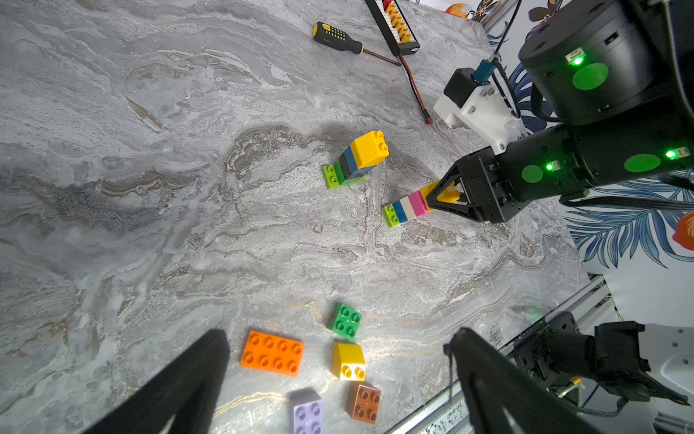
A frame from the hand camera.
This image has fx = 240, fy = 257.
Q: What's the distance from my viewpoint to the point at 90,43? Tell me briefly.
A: Approximately 28cm.
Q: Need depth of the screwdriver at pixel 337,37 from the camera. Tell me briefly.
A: Around 42cm.
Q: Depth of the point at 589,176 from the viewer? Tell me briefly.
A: 20cm, roughly.
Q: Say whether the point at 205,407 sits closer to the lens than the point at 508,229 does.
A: yep
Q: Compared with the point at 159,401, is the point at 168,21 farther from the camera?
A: yep
